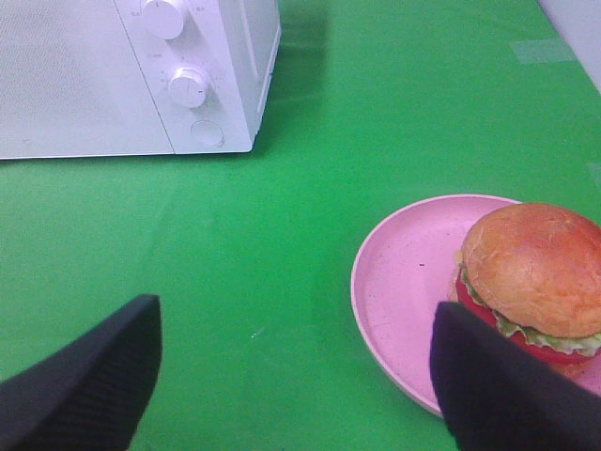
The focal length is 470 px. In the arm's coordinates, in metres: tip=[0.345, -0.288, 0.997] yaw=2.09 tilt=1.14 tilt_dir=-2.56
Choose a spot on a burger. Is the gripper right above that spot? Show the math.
Burger: pixel (535, 276)
Where the gripper would land: below the image
Offset right in the image ~ 0.129 m
Offset up in the image ~ 0.109 m
Image right, in the arm's axes = (cos(yaw), sin(yaw)) = (cos(2.09), sin(2.09)) = (-0.496, 0.868)
Image up, in the arm's axes = (-sin(yaw), cos(yaw)) = (-0.868, -0.496)
Move = offset right * image right + offset up * image up = 0.129 * (-0.496, 0.868) + 0.109 * (-0.868, -0.496) = (-0.159, 0.058) m
New position = tip + move = (0.345, -0.288) + (-0.159, 0.058) = (0.186, -0.230) m
Length of the move = sqrt((-0.159)**2 + 0.058**2) = 0.169 m
Lined up (within 0.02 m)? 0.169 >= 0.02, so no
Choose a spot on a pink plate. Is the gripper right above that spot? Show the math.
Pink plate: pixel (413, 272)
Where the gripper would land: below the image
Offset right in the image ~ 0.075 m
Offset up in the image ~ 0.186 m
Image right, in the arm's axes = (cos(yaw), sin(yaw)) = (cos(2.09), sin(2.09)) = (-0.496, 0.868)
Image up, in the arm's axes = (-sin(yaw), cos(yaw)) = (-0.868, -0.496)
Move = offset right * image right + offset up * image up = 0.075 * (-0.496, 0.868) + 0.186 * (-0.868, -0.496) = (-0.199, -0.027) m
New position = tip + move = (0.345, -0.288) + (-0.199, -0.027) = (0.146, -0.315) m
Length of the move = sqrt((-0.199)**2 + (-0.027)**2) = 0.201 m
Lined up (within 0.02 m)? 0.201 >= 0.02, so no
